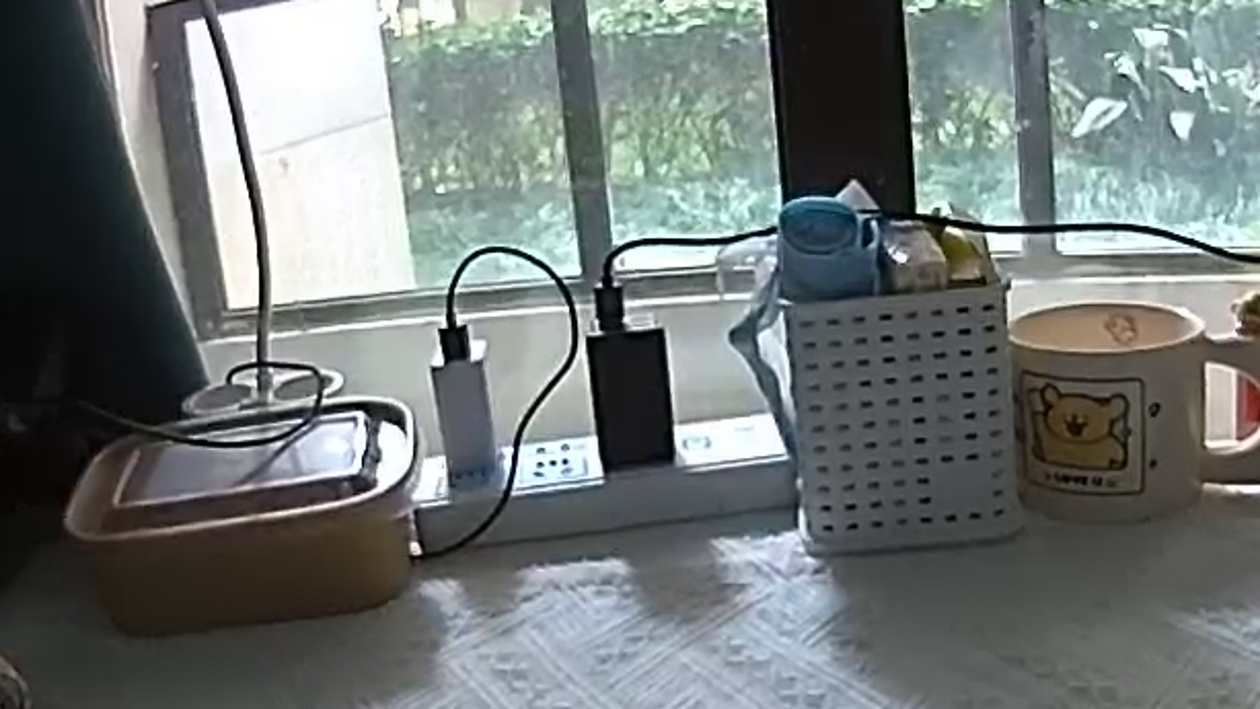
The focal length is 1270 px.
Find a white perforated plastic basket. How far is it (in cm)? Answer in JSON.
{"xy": [905, 389], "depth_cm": 51.5}
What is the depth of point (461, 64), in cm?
199.3
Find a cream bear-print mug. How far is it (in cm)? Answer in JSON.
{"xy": [1110, 379], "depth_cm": 51.6}
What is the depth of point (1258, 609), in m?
0.447
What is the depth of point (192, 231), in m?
2.121
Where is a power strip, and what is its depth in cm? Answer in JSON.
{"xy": [734, 463], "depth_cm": 59.7}
